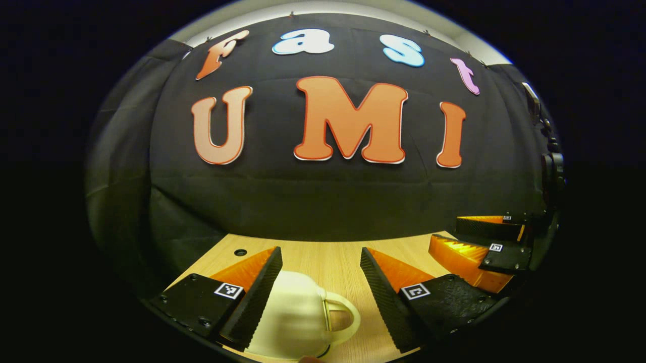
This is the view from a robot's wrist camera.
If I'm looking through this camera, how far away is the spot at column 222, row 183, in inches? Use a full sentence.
The spot at column 222, row 183 lies at roughly 18.8 inches from the camera.
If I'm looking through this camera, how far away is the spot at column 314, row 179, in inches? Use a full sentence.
The spot at column 314, row 179 lies at roughly 19.1 inches from the camera.
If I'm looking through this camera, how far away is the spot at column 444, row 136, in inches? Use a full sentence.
The spot at column 444, row 136 lies at roughly 17.0 inches from the camera.
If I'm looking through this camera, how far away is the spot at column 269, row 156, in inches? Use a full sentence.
The spot at column 269, row 156 lies at roughly 18.3 inches from the camera.
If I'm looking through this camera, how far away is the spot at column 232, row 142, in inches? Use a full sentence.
The spot at column 232, row 142 lies at roughly 16.6 inches from the camera.
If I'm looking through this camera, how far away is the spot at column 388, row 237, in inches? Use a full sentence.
The spot at column 388, row 237 lies at roughly 22.8 inches from the camera.
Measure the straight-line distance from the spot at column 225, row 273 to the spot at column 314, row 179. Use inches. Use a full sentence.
Between the spot at column 225, row 273 and the spot at column 314, row 179, the distance is 16.5 inches.
